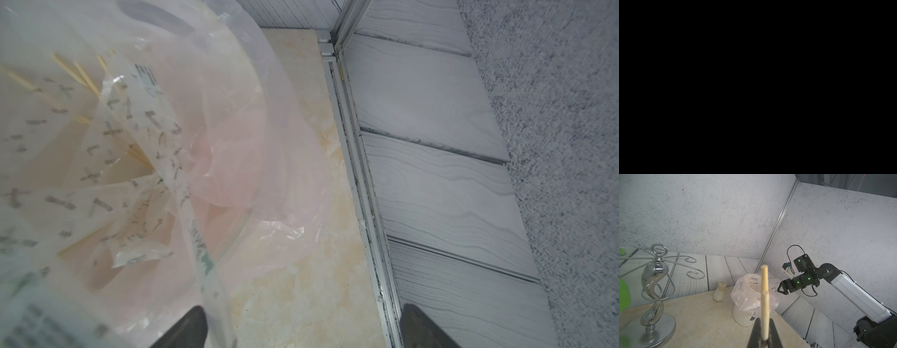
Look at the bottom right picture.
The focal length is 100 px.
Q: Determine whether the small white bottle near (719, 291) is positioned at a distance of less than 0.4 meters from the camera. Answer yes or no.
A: No.
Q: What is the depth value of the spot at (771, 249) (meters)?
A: 0.923 meters.
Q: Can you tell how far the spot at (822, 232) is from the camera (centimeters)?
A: 67.7 centimeters.
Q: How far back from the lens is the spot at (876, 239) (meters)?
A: 0.530 meters.
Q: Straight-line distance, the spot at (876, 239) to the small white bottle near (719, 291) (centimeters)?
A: 93.9 centimeters.
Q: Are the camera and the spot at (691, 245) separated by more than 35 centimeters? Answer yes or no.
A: Yes.
